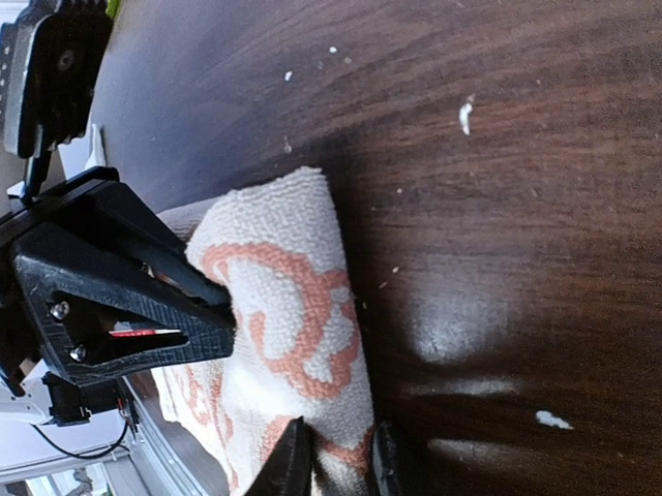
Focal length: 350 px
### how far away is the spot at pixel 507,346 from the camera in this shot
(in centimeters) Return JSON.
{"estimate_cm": 6.7}

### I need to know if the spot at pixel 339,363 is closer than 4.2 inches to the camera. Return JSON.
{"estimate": true}

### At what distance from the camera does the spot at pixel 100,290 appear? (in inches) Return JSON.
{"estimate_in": 3.6}

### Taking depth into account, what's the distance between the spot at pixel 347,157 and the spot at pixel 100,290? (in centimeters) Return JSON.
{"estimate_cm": 8.5}

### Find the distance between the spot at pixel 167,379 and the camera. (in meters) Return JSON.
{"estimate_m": 0.192}

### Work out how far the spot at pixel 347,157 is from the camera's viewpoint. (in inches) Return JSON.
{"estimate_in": 3.7}

